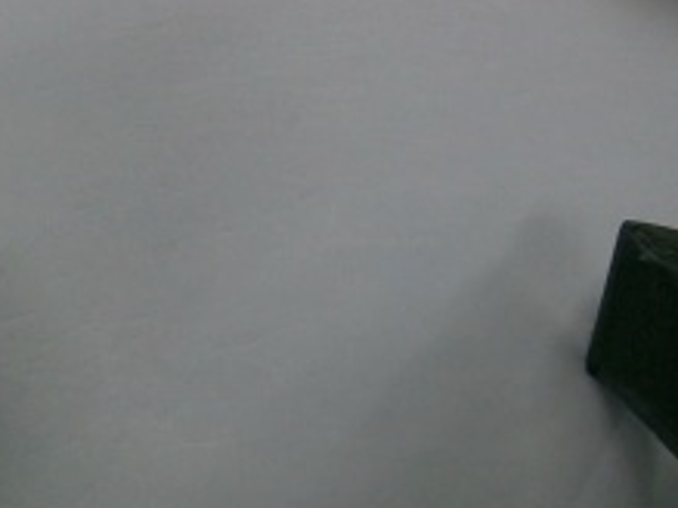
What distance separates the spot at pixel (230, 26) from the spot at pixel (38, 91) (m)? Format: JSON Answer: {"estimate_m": 0.036}
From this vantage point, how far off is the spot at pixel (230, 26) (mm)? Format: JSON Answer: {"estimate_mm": 121}
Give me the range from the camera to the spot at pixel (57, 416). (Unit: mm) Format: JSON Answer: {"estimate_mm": 88}
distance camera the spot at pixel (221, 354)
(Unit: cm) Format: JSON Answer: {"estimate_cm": 9.6}
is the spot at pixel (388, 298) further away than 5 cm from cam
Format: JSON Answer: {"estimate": true}
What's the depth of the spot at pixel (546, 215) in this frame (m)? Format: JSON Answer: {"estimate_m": 0.116}
